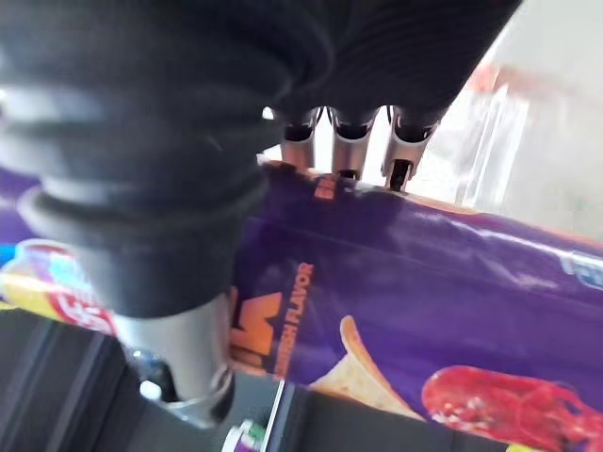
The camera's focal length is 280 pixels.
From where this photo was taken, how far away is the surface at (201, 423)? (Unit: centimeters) 8.2cm
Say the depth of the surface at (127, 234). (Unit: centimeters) 4.8cm
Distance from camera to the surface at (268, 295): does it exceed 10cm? no
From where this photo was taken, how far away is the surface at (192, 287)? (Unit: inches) 2.4in
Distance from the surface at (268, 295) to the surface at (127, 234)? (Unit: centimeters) 4.5cm
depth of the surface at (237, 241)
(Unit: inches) 2.6in
